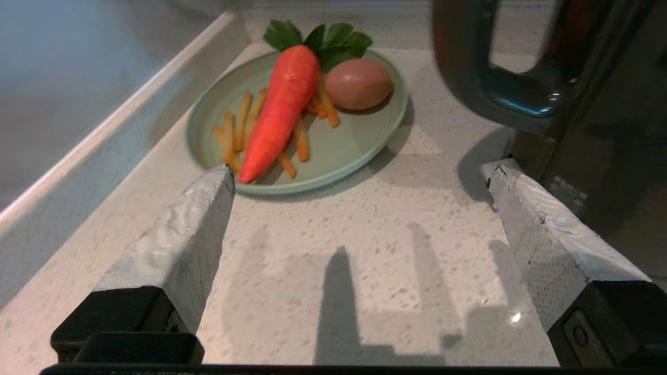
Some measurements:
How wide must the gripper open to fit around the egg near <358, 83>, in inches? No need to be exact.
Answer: 2in
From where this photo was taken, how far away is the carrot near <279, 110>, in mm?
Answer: 281mm
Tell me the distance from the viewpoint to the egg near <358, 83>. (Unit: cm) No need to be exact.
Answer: 30cm
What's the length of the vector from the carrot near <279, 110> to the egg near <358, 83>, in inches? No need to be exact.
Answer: 3in
